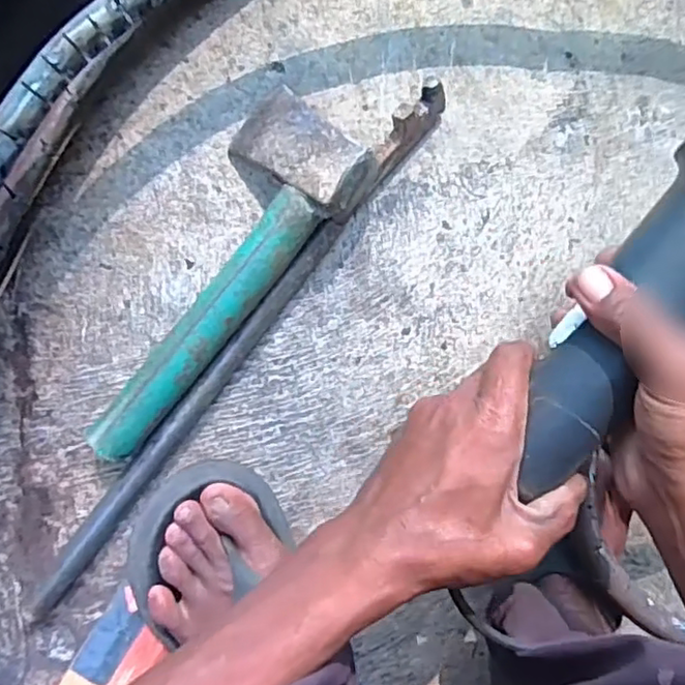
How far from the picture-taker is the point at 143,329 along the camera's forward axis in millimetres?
450

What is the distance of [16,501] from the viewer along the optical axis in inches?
17.77

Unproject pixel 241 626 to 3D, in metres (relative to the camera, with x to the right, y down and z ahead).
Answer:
(-0.045, 0.127, 0.289)

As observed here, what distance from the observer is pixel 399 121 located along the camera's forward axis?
0.429 metres

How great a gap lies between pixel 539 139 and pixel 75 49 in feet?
1.021

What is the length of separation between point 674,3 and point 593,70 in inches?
3.04

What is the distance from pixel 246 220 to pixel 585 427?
265 mm

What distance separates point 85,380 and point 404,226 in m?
0.249

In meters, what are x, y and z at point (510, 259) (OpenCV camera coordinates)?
(0.123, -0.061, 0.473)

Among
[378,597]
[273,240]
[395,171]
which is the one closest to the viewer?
[378,597]

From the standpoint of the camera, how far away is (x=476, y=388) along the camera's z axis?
0.319m

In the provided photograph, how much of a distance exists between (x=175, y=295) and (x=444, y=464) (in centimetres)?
23.9

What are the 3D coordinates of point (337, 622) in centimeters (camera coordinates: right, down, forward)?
(-0.2, 12.4, 28.6)

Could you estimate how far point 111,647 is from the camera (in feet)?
1.482

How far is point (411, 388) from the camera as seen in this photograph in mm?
473

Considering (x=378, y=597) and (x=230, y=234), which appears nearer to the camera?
(x=378, y=597)

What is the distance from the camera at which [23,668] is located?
0.462 meters

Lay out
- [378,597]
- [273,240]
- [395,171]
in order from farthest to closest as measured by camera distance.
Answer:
[395,171] → [273,240] → [378,597]

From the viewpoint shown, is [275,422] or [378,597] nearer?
[378,597]

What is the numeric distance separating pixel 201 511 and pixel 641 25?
46.3 centimetres

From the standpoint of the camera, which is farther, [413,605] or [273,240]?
[413,605]

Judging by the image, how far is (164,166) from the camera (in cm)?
44.3

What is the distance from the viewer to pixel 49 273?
441 millimetres
